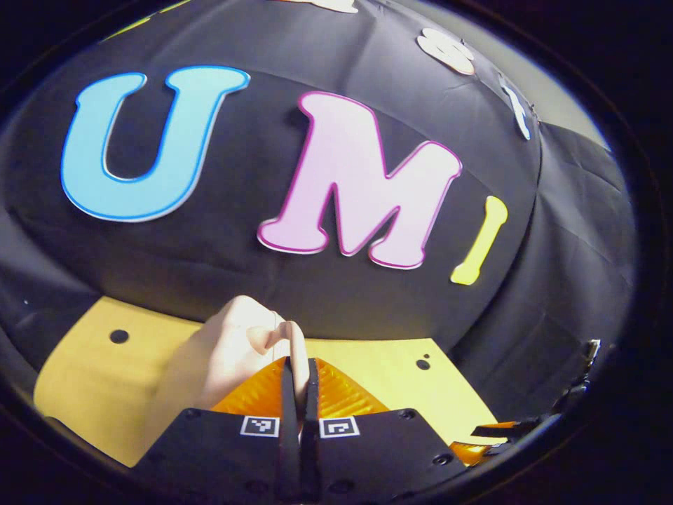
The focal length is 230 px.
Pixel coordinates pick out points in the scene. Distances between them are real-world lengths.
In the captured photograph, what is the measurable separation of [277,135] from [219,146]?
0.090 metres

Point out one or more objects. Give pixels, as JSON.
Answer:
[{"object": "lid", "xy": [235, 344]}]

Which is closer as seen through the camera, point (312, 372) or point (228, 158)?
point (312, 372)

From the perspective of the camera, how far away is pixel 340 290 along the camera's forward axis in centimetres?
46.8

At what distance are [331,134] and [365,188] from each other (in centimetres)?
11.9

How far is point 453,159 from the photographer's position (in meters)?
0.404

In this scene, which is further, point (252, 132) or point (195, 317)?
point (195, 317)

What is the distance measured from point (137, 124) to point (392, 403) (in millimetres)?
894

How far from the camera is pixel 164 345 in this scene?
0.375 metres

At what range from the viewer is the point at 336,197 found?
36.3 cm

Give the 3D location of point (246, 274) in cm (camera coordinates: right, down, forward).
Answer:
(-16.5, 4.7, 38.8)

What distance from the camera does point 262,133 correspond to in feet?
0.913

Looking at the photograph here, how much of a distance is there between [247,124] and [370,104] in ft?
0.692

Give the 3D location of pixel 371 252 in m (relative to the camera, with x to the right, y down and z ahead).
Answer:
(0.069, 0.001, 0.441)

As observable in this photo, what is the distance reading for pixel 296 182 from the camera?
1.075 ft

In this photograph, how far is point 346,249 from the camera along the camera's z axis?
0.416 meters

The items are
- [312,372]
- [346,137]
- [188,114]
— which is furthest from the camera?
[346,137]

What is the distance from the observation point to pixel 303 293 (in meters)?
0.449
